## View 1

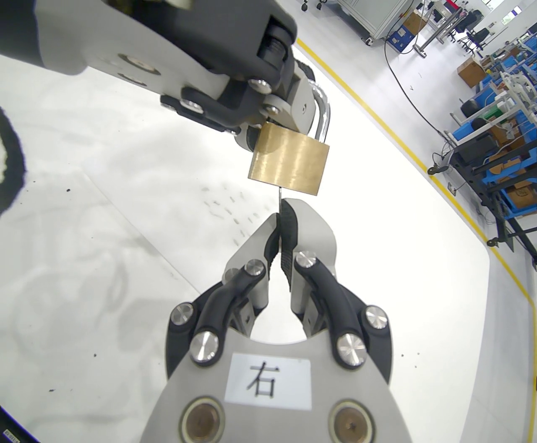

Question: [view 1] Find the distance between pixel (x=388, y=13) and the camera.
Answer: Approximately 217.5 centimeters

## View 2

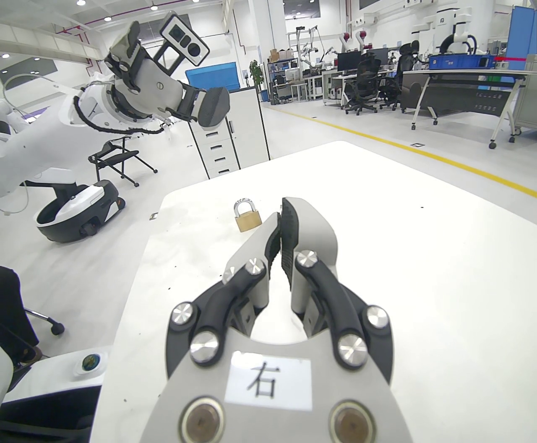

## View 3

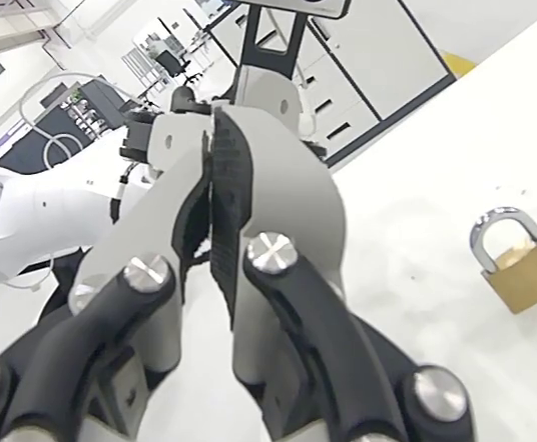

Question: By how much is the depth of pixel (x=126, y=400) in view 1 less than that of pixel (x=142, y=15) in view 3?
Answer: 561.3 centimeters

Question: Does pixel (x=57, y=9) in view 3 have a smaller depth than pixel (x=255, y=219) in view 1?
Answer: No

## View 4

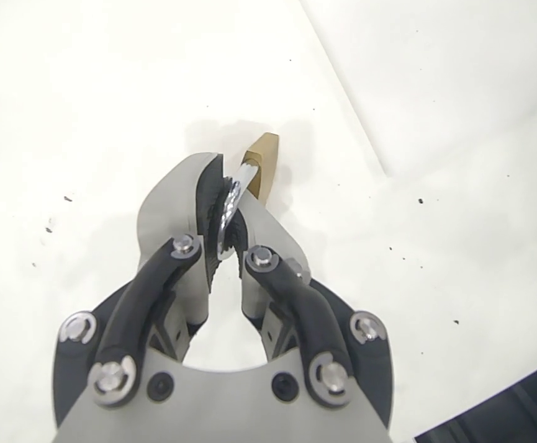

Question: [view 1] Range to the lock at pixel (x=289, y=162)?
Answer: Approximately 11.4 centimeters

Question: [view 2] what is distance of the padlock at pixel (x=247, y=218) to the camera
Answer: Approximately 37.2 centimeters

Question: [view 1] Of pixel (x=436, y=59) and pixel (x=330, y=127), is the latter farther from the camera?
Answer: No

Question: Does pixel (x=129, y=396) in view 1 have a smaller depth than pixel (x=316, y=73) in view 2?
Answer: Yes

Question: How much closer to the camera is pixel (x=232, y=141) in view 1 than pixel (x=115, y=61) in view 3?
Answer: 564.3 centimeters

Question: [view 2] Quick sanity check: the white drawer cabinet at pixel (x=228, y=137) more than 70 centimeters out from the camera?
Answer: Yes

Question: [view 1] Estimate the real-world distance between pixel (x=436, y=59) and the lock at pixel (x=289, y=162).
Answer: Approximately 507.9 centimeters

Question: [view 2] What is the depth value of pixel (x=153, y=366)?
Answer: Approximately 21.7 centimeters

